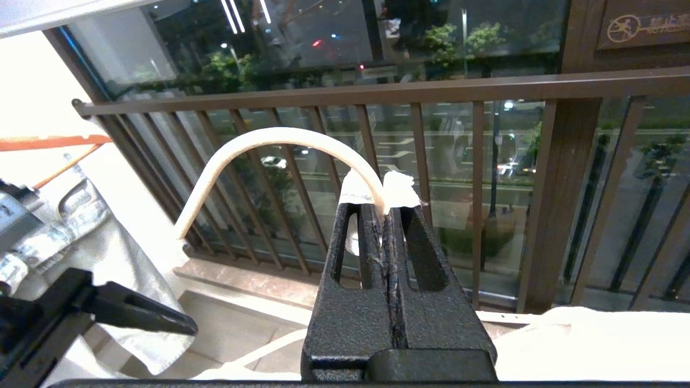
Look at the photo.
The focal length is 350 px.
How much larger is the depth of point <183, 194> than that of point <332, 164>?
Around 423 millimetres, I think.

i need the depth for point <409, 91>
Approximately 680 millimetres.

Give an estimate of the distance between point <332, 164> and point <393, 67>.
~375 millimetres

What's the camera depth reading for point <588, 215>?
773 millimetres.

